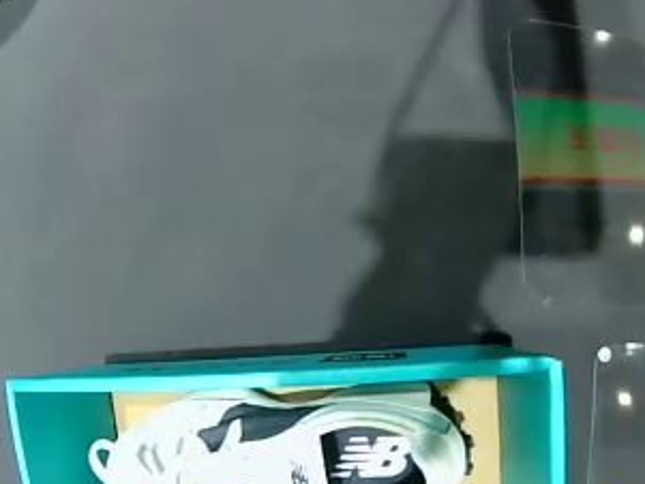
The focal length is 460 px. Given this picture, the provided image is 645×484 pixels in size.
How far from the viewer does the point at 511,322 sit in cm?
34.3

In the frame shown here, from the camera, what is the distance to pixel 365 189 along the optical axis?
0.384m

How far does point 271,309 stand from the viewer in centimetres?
38.0

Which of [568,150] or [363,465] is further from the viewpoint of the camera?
[568,150]

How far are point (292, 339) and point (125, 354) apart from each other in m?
0.171

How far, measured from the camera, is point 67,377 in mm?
260

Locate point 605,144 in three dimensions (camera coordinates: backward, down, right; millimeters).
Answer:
(-356, -103, 251)

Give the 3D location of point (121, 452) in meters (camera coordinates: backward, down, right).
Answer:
(-0.313, 0.153, -0.172)

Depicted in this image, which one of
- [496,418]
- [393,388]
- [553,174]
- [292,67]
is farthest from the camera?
[292,67]

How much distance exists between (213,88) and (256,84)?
0.045 m

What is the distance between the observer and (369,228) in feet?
1.238

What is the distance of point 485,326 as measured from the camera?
346 mm

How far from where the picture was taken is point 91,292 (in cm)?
41.8

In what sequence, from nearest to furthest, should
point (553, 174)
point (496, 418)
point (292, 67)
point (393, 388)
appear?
point (393, 388), point (496, 418), point (553, 174), point (292, 67)

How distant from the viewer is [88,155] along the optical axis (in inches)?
17.65

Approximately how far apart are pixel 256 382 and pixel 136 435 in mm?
164

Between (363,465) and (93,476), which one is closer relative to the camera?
(363,465)

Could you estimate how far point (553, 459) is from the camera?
199mm

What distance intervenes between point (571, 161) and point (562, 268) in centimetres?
10.0

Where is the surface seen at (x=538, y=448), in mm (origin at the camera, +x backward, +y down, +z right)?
(-224, 121, 124)

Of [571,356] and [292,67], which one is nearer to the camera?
[571,356]

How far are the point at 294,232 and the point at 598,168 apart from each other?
276 mm

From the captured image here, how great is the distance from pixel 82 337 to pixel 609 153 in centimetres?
53.8
